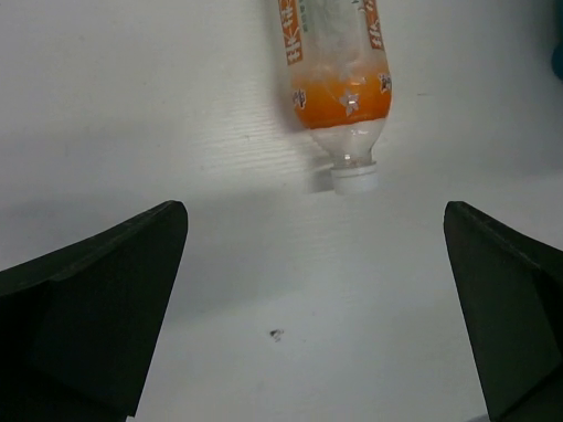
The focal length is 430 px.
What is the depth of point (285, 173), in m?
0.296
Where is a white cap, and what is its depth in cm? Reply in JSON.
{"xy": [353, 179], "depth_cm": 27.0}
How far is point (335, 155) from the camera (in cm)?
27.5
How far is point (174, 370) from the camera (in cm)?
27.8
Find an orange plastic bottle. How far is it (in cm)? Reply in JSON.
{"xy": [328, 24], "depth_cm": 24.7}
